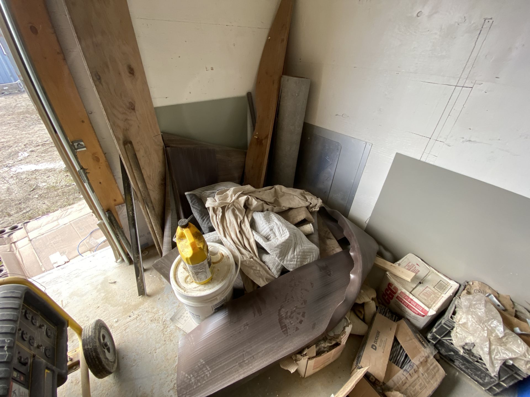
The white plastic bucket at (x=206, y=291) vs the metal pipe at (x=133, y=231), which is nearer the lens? the white plastic bucket
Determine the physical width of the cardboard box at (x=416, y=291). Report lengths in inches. It measures about 13.4 in.
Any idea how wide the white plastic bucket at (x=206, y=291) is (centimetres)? Probably around 29.7 cm.
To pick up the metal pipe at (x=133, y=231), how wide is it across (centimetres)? It's about 4.4 cm across.
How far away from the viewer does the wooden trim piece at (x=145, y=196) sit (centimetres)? Around 155.4 cm.
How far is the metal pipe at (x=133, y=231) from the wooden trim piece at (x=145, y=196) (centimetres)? They're about 22.4 cm apart.
